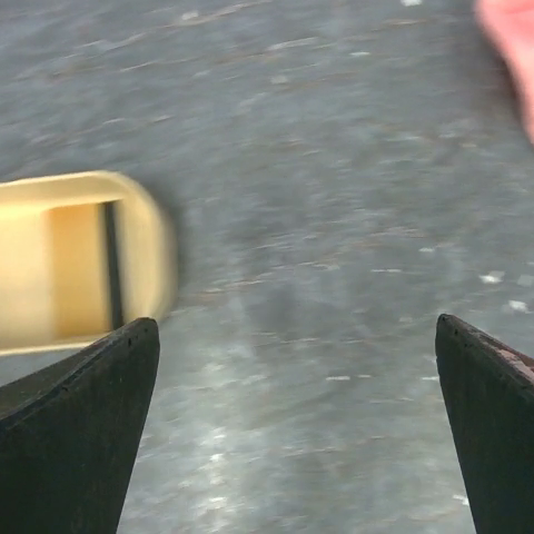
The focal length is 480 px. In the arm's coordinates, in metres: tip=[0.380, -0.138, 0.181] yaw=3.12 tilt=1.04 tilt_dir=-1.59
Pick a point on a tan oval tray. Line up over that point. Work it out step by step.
Tan oval tray: pixel (147, 238)
Spot straight below the gripper: (298, 337)
Error right in the picture ≈ -0.097 m
Error up in the picture ≈ 0.064 m
Picture right, in the arm's axes = (cos(yaw), sin(yaw)) = (cos(3.12), sin(3.12)) = (-1.000, 0.022)
Picture up, in the arm's axes = (-sin(yaw), cos(yaw)) = (-0.022, -1.000)
Move = error right · picture right + error up · picture up = -0.097 · (-1.000, 0.022) + 0.064 · (-0.022, -1.000) = (0.096, -0.066) m
New position = tip + move = (0.380, -0.138) + (0.096, -0.066) = (0.476, -0.204) m
Length of the move = √(0.096² + (-0.066)²) = 0.116 m
Lined up already (within 0.02 m)? 0.116 ≥ 0.02, so no
